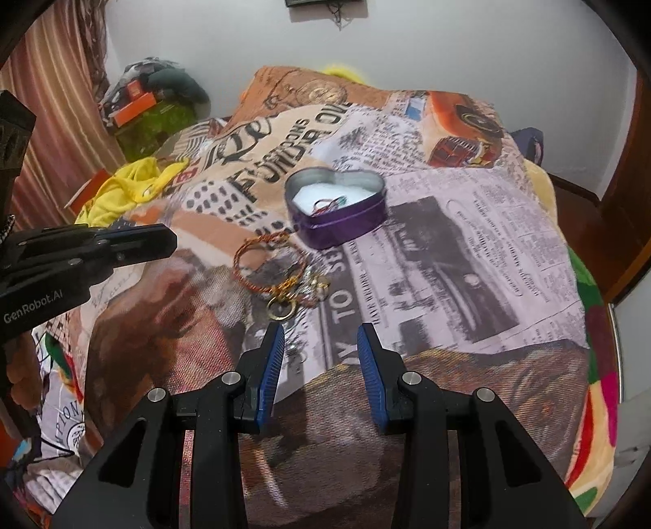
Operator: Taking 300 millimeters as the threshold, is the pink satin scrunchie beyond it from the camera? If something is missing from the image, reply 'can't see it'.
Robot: can't see it
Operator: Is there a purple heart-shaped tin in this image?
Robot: yes
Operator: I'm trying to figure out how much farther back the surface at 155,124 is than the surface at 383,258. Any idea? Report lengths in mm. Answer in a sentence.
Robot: Along the optical axis, the surface at 155,124 is offset behind the surface at 383,258 by 912 millimeters.
